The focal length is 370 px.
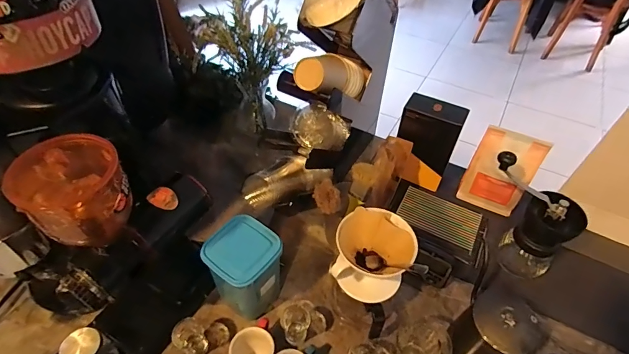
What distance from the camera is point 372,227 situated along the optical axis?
55.9 cm

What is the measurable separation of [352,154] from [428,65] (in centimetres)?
202.4

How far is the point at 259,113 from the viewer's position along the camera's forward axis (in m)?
0.88

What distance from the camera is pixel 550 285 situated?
33.88 inches

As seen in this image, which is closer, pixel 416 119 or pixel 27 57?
pixel 27 57

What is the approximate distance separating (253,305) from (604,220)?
2.616 feet

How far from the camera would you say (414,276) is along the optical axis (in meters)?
0.69

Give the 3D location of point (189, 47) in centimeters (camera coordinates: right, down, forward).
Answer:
(-33.7, -35.0, 100.7)

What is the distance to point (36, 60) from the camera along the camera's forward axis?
15.47 inches

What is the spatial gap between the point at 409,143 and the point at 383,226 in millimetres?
267

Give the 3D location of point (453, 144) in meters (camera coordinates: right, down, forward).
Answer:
(0.274, -0.064, 0.735)

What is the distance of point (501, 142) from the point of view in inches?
27.89

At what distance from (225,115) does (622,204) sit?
94.8 centimetres

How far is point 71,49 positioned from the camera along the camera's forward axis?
41.6 cm

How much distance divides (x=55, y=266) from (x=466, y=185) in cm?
76.3

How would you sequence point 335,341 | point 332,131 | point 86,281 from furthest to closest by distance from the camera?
point 332,131 > point 335,341 > point 86,281

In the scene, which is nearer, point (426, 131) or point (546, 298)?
point (426, 131)

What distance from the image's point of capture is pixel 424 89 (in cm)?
252.4

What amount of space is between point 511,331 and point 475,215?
267 mm

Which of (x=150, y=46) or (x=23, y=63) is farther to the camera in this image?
(x=150, y=46)

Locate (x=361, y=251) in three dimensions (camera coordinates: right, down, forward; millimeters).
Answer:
(73, 116, 582)

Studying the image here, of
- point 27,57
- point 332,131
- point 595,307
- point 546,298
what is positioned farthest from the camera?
point 546,298

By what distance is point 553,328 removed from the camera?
64.3 centimetres
